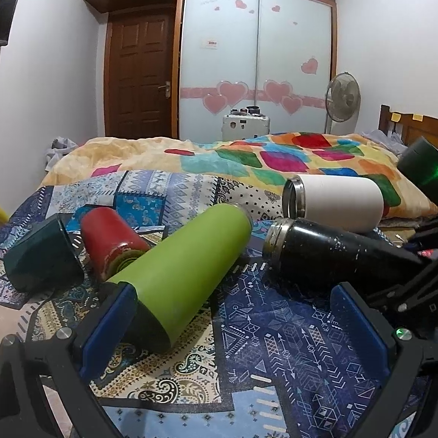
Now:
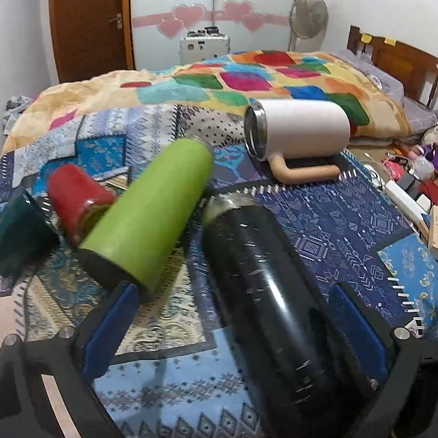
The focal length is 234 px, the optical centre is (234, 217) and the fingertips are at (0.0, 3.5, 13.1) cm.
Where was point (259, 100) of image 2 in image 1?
[298, 175]
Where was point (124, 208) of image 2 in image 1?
[158, 257]
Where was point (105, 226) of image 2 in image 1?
[136, 268]
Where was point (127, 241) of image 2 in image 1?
[155, 286]
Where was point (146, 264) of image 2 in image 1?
[172, 313]
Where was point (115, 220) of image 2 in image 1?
[147, 265]
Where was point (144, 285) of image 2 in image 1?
[165, 334]
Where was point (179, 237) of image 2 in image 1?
[208, 298]
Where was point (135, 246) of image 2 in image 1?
[164, 294]
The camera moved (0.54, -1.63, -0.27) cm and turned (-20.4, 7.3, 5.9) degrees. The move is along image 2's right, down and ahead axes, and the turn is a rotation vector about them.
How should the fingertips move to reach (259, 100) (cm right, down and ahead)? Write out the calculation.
Same point in image 1: (298, 175)
Lens distortion: too large to triangulate
Estimated depth: about 26.5 cm
Right of the camera: about 3.2 cm
Down from the camera: about -14.7 cm
From the fingertips = (right, down, depth) - fingertips = (3.2, -14.7, 26.5) - (0.0, 3.5, 13.1) = (3.2, -18.2, 13.4) cm
Is that point where the fingertips would close? no
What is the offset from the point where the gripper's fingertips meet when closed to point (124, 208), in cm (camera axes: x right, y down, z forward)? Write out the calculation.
Same point in image 1: (158, 257)
Lens distortion: too large to triangulate
Estimated depth: about 16.1 cm
Right of the camera: about -8.2 cm
Down from the camera: about -0.7 cm
From the fingertips = (right, down, depth) - fingertips = (-8.2, -0.7, 16.1) - (0.0, 3.5, 13.1) = (-8.2, -4.2, 3.0) cm
Is that point where the fingertips would close? no
